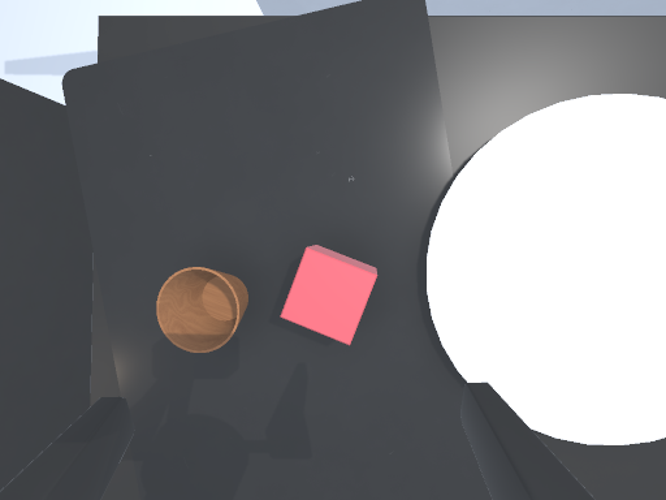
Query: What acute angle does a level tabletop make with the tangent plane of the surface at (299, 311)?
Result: Approx. 0 deg
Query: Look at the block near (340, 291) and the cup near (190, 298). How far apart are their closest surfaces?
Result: Approx. 30 mm
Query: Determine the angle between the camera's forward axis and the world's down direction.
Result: Approx. 6 deg
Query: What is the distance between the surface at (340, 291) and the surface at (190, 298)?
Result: Approx. 135 mm
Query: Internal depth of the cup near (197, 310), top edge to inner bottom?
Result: Approx. 50 mm
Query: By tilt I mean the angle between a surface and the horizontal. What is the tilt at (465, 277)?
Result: Approx. 7 deg
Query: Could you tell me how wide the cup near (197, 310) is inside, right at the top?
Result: Approx. 61 mm
